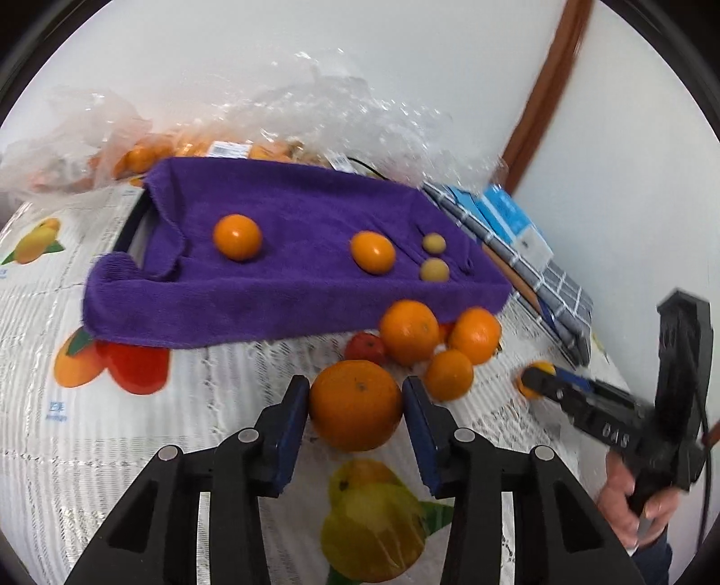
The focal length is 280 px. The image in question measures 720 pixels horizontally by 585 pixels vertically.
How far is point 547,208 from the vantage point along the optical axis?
0.542 metres

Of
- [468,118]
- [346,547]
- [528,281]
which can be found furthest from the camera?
[468,118]

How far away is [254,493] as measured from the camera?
60mm

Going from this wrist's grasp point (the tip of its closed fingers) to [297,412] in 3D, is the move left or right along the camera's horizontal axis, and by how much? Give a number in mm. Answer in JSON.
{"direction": "left", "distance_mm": 20}

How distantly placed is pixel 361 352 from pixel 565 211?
0.677 metres

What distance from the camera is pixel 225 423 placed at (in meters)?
0.115

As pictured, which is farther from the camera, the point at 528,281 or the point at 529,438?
the point at 528,281

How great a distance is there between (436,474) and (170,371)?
132mm

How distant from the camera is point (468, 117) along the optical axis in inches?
18.49

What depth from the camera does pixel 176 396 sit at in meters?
0.112

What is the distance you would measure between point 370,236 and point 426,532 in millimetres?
207

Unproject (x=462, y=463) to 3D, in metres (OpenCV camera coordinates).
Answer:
(0.032, 0.045, 0.069)

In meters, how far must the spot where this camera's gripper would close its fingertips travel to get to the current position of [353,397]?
0.029

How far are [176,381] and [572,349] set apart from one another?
389mm

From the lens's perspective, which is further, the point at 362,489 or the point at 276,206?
the point at 276,206

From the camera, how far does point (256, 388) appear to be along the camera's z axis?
5.28 inches

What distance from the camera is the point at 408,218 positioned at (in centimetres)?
31.9

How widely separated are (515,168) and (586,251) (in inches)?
11.16

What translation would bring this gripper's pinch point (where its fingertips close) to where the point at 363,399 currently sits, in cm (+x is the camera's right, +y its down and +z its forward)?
(0.3, -0.1, -2.9)

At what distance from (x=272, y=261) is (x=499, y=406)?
0.205 meters

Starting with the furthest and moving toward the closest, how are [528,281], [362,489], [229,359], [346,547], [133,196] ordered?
[528,281] → [133,196] → [229,359] → [362,489] → [346,547]

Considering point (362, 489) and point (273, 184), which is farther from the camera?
point (273, 184)

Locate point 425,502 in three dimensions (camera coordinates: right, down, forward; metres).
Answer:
(0.037, 0.098, 0.115)

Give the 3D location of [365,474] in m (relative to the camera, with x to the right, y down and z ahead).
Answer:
(0.005, 0.080, 0.120)

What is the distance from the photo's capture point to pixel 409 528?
4.00 inches

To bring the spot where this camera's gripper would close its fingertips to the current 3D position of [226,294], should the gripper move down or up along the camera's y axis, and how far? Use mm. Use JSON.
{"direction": "up", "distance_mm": 43}

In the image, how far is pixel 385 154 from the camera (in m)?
0.415
